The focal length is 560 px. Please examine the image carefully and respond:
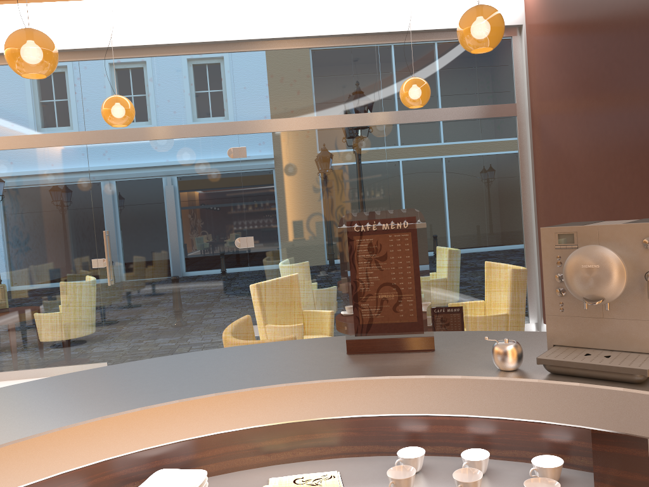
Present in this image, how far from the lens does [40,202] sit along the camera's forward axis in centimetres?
610

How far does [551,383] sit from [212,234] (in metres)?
5.30

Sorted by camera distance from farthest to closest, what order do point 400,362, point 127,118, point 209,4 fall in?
point 209,4, point 127,118, point 400,362

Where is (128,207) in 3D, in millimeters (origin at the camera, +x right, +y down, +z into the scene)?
(-2153, -393, 6170)

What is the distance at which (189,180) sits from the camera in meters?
6.21

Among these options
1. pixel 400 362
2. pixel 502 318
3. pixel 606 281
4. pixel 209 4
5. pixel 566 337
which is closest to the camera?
pixel 606 281

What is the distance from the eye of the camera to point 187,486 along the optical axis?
135cm

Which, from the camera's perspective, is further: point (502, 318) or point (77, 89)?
point (77, 89)

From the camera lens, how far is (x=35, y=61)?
3317 mm

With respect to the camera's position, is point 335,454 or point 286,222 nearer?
point 335,454

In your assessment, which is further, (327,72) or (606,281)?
(327,72)

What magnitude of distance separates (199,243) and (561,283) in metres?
5.24

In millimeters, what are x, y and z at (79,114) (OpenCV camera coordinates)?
(-2656, -1398, 6094)

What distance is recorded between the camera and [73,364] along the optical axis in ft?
20.3

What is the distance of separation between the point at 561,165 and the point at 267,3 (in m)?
3.57

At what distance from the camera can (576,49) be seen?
5.31 m

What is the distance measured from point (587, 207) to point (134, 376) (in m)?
4.87

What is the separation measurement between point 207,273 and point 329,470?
4915mm

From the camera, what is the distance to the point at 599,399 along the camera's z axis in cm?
121

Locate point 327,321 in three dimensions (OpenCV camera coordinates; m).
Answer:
(0.03, 0.69, 5.01)

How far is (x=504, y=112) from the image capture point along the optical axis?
6.43 m

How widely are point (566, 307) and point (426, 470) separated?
1.83 feet

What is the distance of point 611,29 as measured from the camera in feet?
15.4
